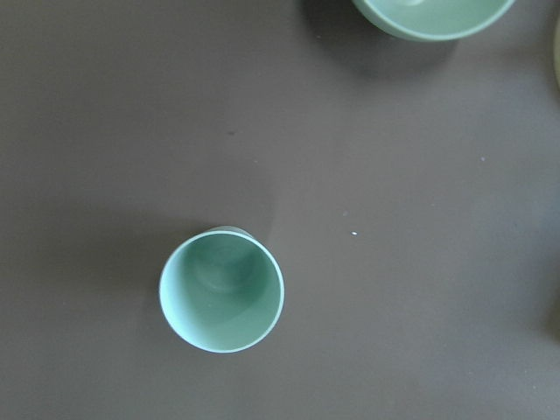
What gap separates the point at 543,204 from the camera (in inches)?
13.72

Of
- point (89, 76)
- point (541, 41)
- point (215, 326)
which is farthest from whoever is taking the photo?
point (541, 41)

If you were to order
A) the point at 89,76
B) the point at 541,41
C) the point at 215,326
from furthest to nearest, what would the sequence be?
the point at 541,41 → the point at 89,76 → the point at 215,326

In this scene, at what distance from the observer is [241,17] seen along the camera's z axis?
307 mm

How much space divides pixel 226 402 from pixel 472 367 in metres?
0.22

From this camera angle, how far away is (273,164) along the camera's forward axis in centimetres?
32.3

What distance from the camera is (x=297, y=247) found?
0.33 m

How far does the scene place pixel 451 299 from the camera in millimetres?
352

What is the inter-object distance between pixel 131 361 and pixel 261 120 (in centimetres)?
22.3

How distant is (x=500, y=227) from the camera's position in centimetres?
34.7

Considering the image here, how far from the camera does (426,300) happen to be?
1.148 feet

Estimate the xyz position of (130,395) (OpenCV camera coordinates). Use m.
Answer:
(-0.125, 0.155, 0.335)

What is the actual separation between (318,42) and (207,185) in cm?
14.1

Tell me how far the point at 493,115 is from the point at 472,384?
0.779 ft

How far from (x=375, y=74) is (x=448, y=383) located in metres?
0.28

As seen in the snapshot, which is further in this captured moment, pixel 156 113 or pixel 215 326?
pixel 156 113

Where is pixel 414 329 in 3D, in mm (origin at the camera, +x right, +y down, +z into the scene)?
(116, 105, 352)

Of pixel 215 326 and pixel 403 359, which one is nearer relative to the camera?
pixel 215 326

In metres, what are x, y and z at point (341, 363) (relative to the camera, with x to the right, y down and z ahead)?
(0.052, 0.134, 0.350)

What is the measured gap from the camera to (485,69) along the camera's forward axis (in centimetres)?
32.9

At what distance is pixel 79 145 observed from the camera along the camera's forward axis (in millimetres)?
308

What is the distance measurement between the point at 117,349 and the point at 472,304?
30.3 centimetres

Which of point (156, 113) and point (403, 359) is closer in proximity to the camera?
point (156, 113)
